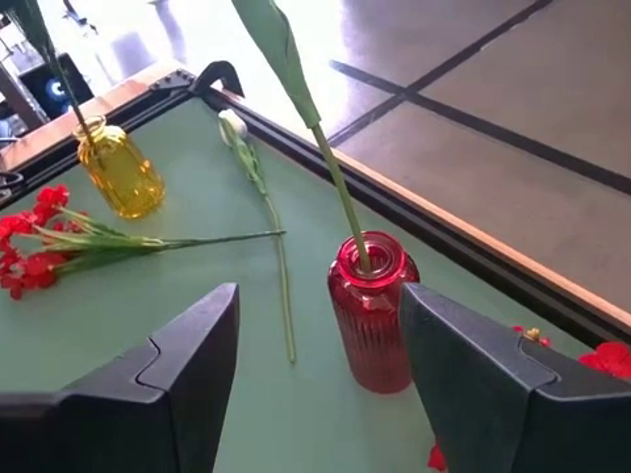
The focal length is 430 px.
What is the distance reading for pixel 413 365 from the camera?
0.328 feet

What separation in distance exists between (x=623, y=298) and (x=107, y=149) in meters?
1.322

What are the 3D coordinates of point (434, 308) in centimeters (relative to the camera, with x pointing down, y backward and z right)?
(1.5, -9.1, 2.5)

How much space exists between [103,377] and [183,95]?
60.6 cm

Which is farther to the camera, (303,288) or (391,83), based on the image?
(391,83)

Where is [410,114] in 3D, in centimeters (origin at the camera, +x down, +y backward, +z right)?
(-52.7, -187.1, 40.9)

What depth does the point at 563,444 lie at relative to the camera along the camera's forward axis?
2.21 inches

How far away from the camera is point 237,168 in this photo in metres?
0.494

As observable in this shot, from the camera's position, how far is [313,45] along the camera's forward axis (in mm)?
2457

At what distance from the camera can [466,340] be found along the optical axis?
0.077 m

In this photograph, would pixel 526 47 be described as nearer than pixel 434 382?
No

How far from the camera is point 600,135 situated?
1.592 metres

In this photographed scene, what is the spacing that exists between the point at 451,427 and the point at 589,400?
0.036 meters

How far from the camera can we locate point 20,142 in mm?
624

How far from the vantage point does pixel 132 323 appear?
1.248 ft

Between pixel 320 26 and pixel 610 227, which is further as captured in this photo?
pixel 320 26

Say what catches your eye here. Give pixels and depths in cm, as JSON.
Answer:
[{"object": "red vase", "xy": [372, 312], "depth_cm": 22.5}]

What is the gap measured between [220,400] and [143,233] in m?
0.408
